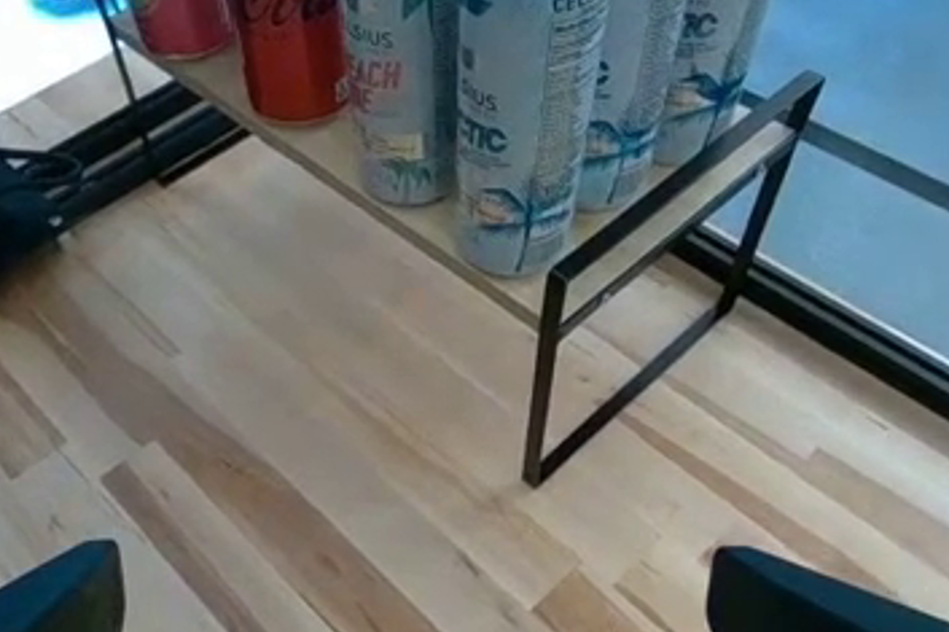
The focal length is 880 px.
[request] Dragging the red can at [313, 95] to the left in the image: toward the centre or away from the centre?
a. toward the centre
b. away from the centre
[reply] b. away from the centre
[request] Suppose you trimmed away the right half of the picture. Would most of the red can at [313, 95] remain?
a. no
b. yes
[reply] b. yes
